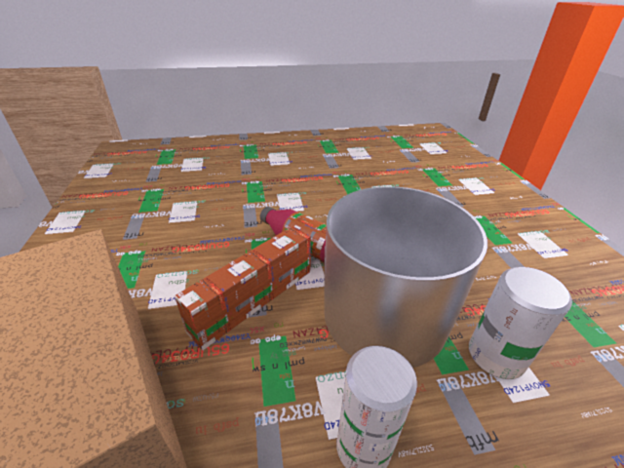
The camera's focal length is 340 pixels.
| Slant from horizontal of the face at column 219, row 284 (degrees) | 0 deg |
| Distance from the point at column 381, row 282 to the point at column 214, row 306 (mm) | 201 millimeters |
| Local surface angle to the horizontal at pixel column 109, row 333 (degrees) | 0 deg |
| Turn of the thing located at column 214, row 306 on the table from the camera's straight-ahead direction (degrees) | 42 deg |
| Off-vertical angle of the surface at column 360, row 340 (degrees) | 2 deg |
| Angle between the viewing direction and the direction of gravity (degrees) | 53 deg |
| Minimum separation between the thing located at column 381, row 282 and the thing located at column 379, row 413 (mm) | 62 millimeters |
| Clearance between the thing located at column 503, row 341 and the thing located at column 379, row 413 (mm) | 145 millimeters |
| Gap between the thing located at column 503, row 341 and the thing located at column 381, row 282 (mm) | 23 millimeters |
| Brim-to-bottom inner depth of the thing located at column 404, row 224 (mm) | 146 millimeters |
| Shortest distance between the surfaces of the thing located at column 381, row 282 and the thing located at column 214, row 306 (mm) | 45 millimeters |
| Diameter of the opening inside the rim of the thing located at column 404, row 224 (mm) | 166 millimeters |
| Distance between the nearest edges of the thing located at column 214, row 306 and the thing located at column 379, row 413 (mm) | 183 millimeters |
